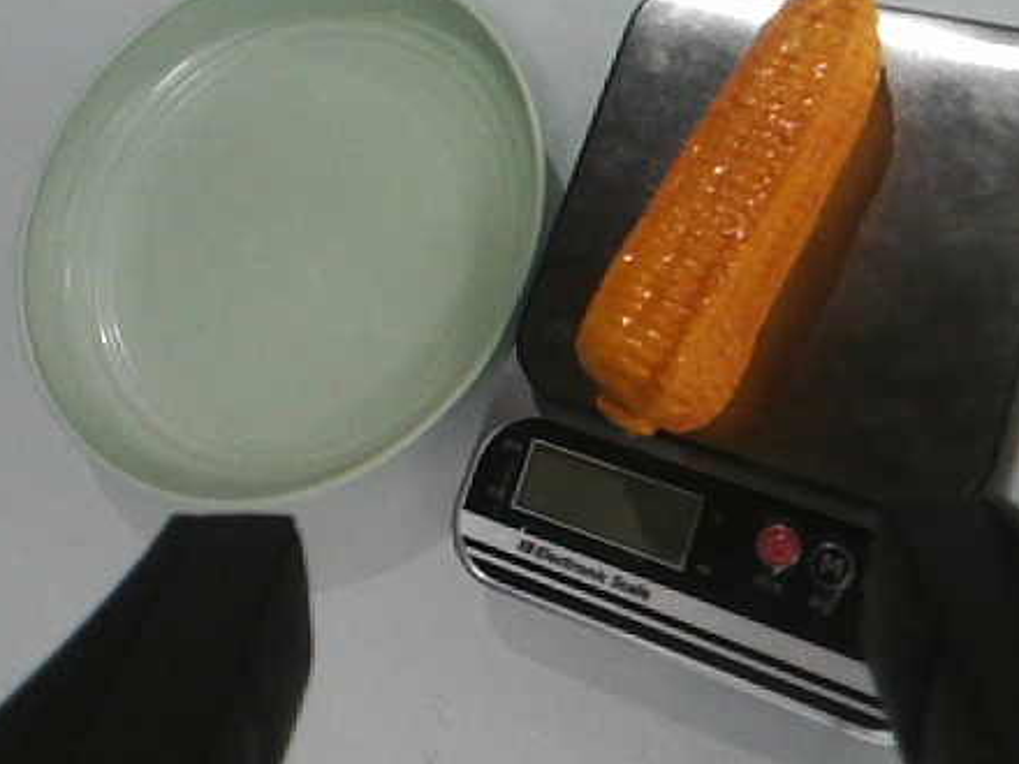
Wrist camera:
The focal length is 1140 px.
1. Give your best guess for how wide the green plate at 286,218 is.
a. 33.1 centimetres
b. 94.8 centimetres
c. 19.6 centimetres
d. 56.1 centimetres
c. 19.6 centimetres
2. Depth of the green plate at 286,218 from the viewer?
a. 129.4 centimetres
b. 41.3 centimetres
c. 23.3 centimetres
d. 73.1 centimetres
b. 41.3 centimetres
